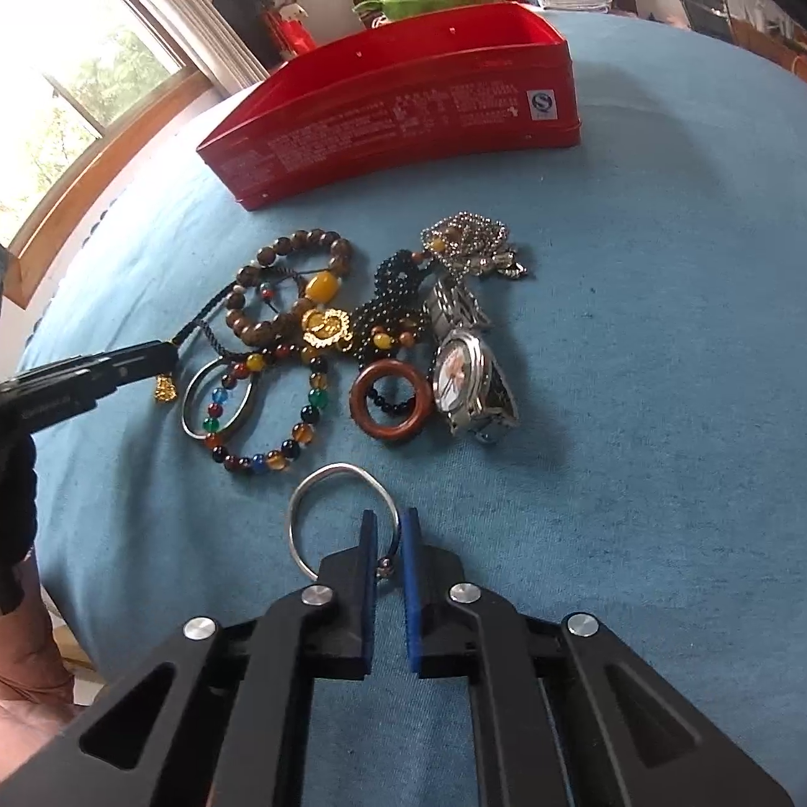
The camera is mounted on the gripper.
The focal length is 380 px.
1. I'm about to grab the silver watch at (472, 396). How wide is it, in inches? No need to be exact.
Just about 1 in.
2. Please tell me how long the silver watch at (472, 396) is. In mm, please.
Somewhere around 39 mm.
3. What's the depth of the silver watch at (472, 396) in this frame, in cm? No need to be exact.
11 cm.
